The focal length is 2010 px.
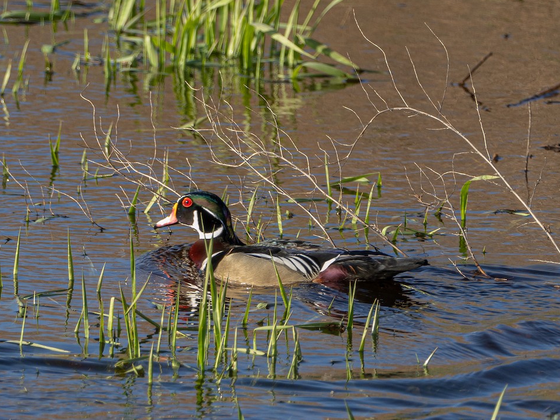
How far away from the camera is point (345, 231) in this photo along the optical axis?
675 inches

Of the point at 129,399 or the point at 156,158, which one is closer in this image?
the point at 129,399

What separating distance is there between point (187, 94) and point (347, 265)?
1084 cm

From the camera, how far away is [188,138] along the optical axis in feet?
72.7

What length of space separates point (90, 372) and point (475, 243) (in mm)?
6151

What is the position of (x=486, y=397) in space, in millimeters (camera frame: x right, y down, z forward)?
(1075, 980, 10495)

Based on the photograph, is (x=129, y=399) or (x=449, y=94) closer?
(x=129, y=399)

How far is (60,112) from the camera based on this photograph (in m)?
22.9

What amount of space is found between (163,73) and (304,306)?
520 inches

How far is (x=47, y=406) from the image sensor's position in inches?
390

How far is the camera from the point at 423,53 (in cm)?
2845

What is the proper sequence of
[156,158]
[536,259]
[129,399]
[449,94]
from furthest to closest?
1. [449,94]
2. [156,158]
3. [536,259]
4. [129,399]

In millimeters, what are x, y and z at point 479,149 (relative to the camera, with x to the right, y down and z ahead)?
(2106, -640, 21303)

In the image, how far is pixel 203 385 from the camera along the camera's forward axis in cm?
1043

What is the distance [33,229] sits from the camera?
1638cm

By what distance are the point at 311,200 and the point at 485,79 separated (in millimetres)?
10525

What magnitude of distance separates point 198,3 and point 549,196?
7.54m

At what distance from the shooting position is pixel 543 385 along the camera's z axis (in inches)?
430

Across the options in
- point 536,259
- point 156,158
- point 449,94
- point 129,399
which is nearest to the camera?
point 129,399

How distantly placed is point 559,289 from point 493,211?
3.83 meters

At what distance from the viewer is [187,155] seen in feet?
68.3

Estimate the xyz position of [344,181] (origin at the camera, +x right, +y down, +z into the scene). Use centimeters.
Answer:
(52, -23, 1629)
